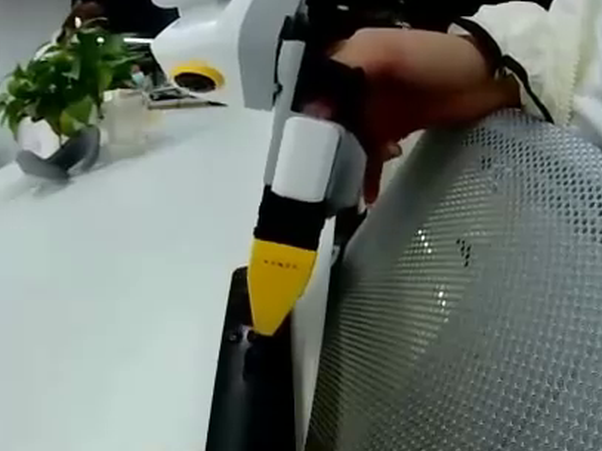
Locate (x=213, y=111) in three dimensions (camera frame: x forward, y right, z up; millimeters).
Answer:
(1133, -316, 457)

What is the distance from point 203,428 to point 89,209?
1.080ft

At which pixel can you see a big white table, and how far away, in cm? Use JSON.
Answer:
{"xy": [30, 351], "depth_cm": 13.6}

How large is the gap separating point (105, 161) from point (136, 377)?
540 millimetres

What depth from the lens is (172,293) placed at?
0.201 metres

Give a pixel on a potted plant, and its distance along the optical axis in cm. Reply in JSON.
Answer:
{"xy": [59, 92], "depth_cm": 43.7}

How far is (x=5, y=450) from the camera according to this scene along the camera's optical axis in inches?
2.87

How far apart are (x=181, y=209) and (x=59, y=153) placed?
0.405 m

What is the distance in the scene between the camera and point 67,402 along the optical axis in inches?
4.41

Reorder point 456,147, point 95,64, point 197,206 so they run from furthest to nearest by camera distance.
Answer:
1. point 95,64
2. point 197,206
3. point 456,147

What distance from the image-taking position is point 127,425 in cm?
11.0

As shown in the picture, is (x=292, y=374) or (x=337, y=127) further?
(x=292, y=374)

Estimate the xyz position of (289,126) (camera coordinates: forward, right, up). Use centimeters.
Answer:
(11.2, -0.3, 3.7)

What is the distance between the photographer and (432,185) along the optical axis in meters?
0.169

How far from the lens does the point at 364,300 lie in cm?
18.0

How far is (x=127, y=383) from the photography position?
0.132 metres

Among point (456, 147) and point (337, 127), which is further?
point (456, 147)

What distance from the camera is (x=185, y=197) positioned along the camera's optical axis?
0.353 meters

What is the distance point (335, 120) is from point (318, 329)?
0.117 metres
